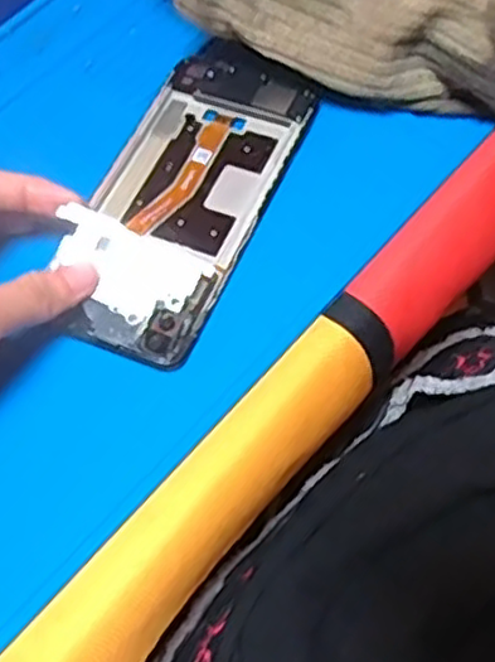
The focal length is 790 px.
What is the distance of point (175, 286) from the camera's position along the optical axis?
31.2 cm

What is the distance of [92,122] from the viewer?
37.7 cm

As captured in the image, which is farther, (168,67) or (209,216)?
(168,67)

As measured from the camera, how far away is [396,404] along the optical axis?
0.394 metres

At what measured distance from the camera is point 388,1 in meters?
0.328

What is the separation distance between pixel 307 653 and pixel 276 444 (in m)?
0.088

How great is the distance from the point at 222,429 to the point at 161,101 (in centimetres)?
16.1

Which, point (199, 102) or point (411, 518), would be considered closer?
point (411, 518)

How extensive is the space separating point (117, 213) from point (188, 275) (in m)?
0.050

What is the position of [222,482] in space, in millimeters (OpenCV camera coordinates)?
(-10, 58, 299)

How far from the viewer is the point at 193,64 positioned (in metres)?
0.379

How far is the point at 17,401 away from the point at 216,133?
0.147 m

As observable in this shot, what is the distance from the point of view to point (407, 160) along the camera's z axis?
349 mm

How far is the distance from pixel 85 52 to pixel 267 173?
0.391ft

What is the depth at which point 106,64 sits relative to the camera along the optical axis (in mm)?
390

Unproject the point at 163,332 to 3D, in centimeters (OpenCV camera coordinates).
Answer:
(-3.3, 0.1, 31.0)

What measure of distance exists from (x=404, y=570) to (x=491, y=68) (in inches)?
8.10

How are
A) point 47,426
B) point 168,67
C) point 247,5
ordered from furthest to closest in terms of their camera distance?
point 168,67 > point 247,5 > point 47,426

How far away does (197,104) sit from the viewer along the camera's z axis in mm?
371

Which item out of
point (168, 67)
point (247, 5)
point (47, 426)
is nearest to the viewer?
point (47, 426)

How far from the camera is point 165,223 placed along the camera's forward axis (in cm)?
34.0

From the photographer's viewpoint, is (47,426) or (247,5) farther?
(247,5)

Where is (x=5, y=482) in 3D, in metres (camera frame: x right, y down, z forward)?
(-0.092, 0.058, 0.301)
